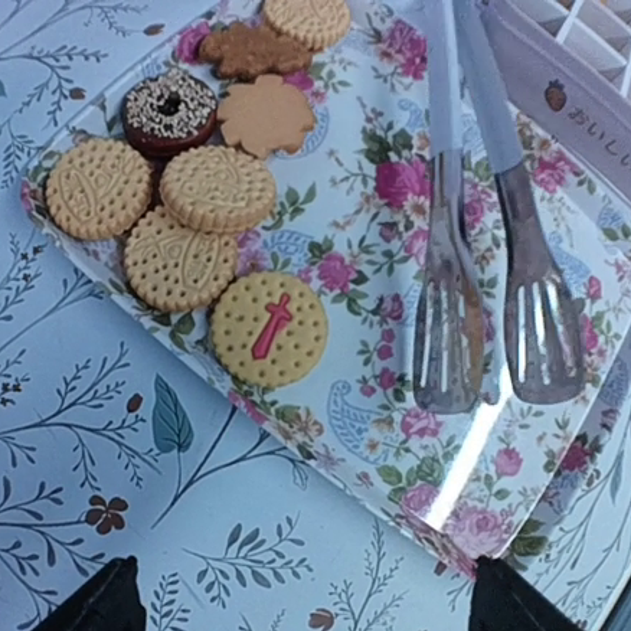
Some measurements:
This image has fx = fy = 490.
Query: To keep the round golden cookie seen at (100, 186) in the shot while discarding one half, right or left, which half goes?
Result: right
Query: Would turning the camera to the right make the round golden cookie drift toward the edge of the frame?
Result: yes
